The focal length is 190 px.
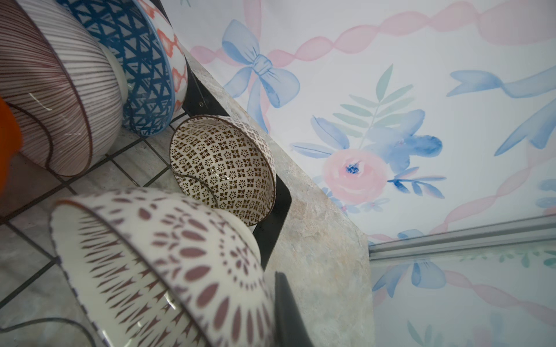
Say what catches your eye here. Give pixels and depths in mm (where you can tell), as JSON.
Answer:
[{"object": "lattice-patterned bowl", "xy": [223, 168], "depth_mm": 245}, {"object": "pink-striped bowl", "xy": [54, 99], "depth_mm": 155}, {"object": "brown-and-white petal-patterned bowl", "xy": [162, 264]}]

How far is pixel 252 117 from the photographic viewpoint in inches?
14.92

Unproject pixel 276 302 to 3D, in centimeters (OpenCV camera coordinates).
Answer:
(0.5, 4.2, 6.8)

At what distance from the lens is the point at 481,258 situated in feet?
1.253

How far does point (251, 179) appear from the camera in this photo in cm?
23.9

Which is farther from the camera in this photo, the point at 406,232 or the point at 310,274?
the point at 406,232

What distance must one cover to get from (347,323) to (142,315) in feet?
1.150

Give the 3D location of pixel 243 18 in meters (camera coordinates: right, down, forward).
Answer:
(-0.028, -0.212, 0.282)

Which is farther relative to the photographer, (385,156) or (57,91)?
(385,156)

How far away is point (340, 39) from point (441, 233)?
0.443m

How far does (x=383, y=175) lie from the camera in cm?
38.3

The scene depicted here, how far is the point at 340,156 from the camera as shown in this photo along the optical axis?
383 millimetres

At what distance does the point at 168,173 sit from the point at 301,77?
239 mm

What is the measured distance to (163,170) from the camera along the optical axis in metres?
0.221

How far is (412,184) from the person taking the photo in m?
0.377

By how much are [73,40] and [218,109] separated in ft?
0.433

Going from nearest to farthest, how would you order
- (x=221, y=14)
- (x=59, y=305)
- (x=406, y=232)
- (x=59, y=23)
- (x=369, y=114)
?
(x=59, y=23), (x=59, y=305), (x=221, y=14), (x=369, y=114), (x=406, y=232)

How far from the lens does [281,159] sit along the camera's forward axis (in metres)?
0.385
